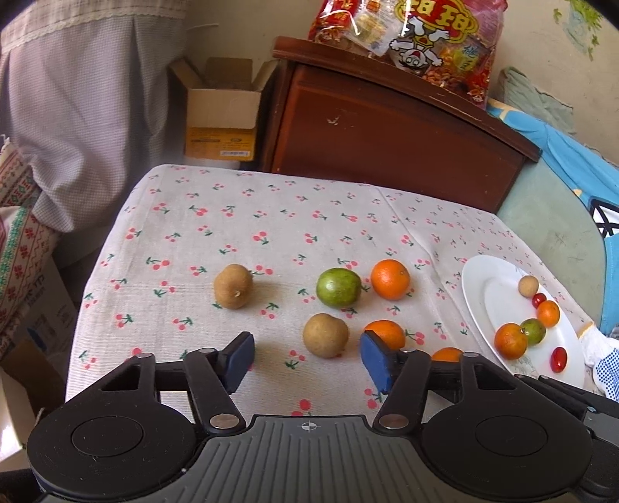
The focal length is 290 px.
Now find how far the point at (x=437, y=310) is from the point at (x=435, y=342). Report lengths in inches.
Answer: 1.4 inches
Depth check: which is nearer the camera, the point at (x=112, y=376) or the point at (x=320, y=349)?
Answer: The point at (x=112, y=376)
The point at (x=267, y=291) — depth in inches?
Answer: 8.0 inches
